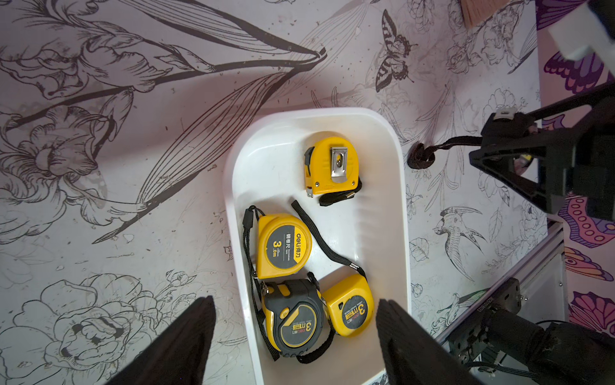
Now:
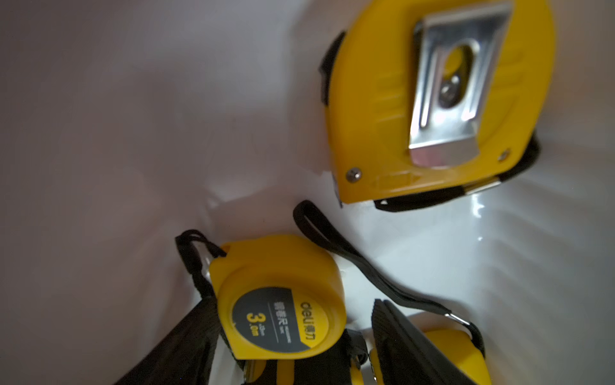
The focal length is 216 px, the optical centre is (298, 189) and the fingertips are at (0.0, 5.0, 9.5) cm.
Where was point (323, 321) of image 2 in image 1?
[304, 244]
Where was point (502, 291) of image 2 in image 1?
[365, 242]
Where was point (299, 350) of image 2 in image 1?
[292, 265]
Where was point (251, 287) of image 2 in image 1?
[280, 226]
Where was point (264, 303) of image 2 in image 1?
[282, 235]
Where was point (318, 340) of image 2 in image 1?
[301, 257]
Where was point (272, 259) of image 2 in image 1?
[287, 216]
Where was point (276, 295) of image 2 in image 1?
[288, 230]
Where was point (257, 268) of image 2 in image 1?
[282, 218]
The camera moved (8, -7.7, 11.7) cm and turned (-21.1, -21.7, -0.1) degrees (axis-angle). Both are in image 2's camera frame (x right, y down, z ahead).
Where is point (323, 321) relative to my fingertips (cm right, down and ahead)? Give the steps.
In image 1: (304, 244)
Lens distortion: small
With the camera's turn undone = (304, 244) rotated by (21.1, 21.7, 0.1) degrees = (391, 163)
Disparity in y = 163 - 321 = -158 px
Pixels from centre = 163 - 189 = -26 px
Depth = (focal length × move down - pixels from centre × move ahead) / disparity = (216 × (-7.7) - (-26) × 11.7) / (-158) = (-1663.2 - (-304.2)) / (-158) = -1359 / (-158) = 8.6 cm
Right of the camera ≈ 1.0 cm
Down from the camera ≈ 5.0 cm
From the fingertips = (right, down, depth) - fingertips = (1.0, 5.0, 8.6) - (0.0, 5.0, 9.5) = (1.0, 0.0, -0.9) cm
If I closed now, would that point be between the fingertips? yes
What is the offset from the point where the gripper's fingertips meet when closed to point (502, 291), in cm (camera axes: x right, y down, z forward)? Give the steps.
In image 1: (365, 242)
Lens distortion: small
With the camera's turn undone = (365, 242) rotated by (21.1, 21.7, 0.1) degrees = (470, 163)
Disparity in y = 163 - 291 = -128 px
Pixels from centre = 163 - 189 = -26 px
Depth = (focal length × move down - pixels from centre × move ahead) / disparity = (216 × (-7.7) - (-26) × 11.7) / (-128) = (-1663.2 - (-304.2)) / (-128) = -1359 / (-128) = 10.6 cm
Right of the camera ≈ 10.1 cm
Down from the camera ≈ 4.7 cm
From the fingertips = (right, down, depth) - fingertips = (10.1, 4.7, 10.6) - (0.0, 5.0, 9.5) = (10.1, -0.3, 1.1) cm
If I closed now, would that point be between the fingertips? no
